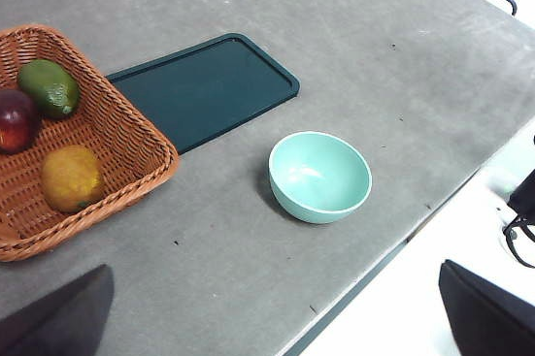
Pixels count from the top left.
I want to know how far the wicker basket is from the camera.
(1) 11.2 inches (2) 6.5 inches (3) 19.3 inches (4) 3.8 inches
(3) 19.3 inches

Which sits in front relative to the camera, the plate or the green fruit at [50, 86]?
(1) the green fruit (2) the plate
(1) the green fruit

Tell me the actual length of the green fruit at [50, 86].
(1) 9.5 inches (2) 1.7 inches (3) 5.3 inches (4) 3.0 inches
(4) 3.0 inches

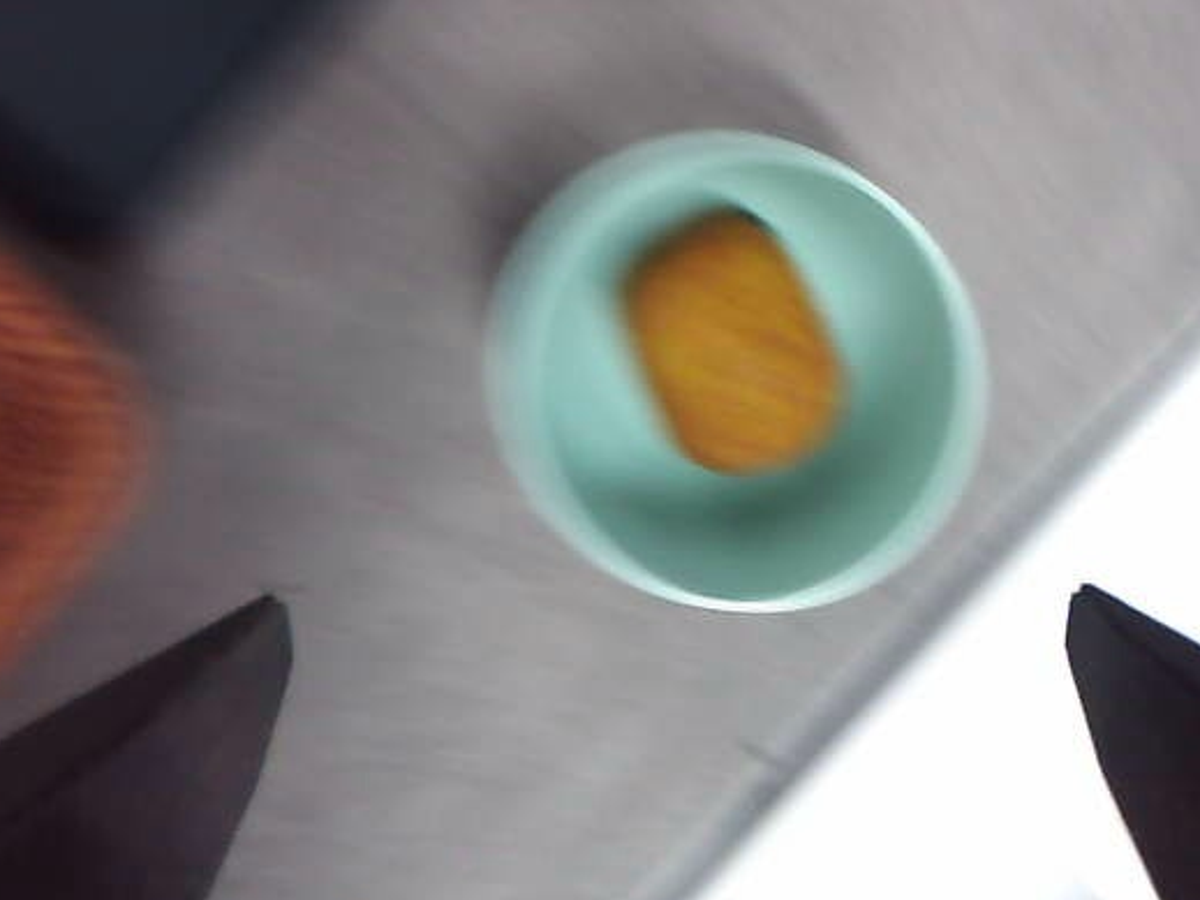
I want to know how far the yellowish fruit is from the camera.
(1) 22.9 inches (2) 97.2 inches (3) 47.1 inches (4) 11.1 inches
(4) 11.1 inches

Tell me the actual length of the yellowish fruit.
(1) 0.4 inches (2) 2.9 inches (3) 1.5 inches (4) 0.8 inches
(2) 2.9 inches

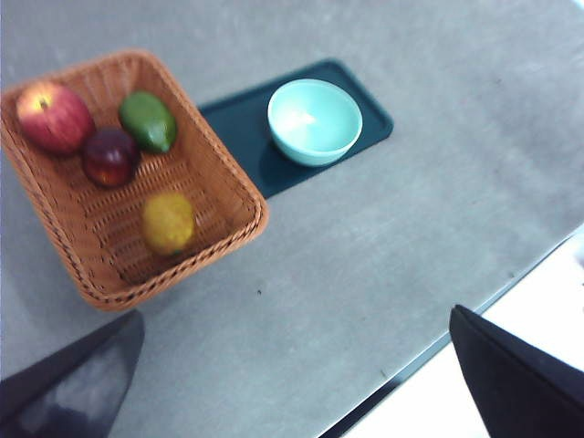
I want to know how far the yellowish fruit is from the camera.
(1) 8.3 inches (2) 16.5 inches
(2) 16.5 inches

